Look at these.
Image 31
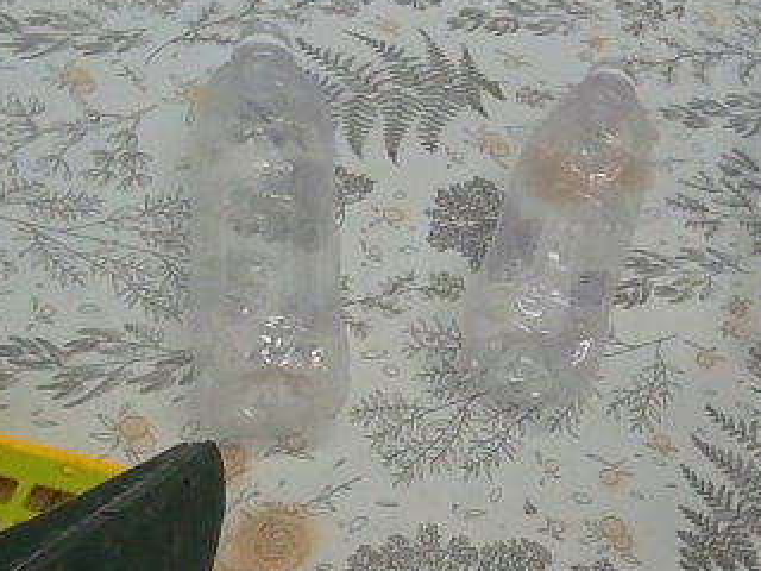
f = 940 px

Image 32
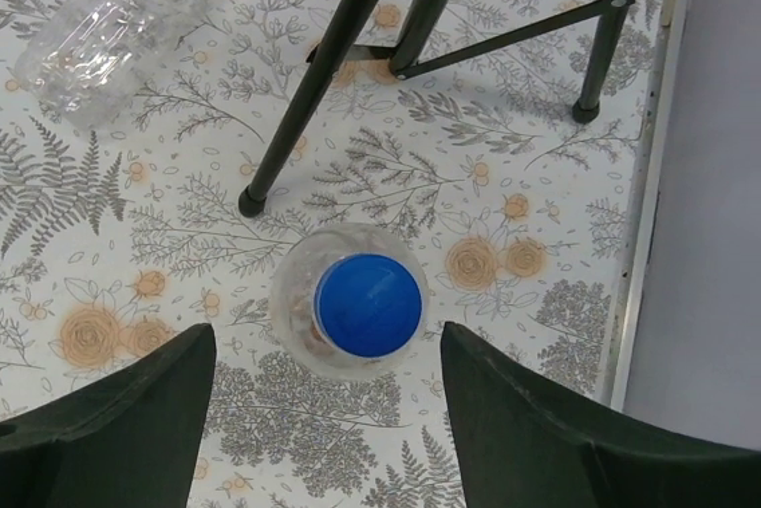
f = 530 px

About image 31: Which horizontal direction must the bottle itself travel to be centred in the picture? left
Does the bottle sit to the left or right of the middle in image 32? left
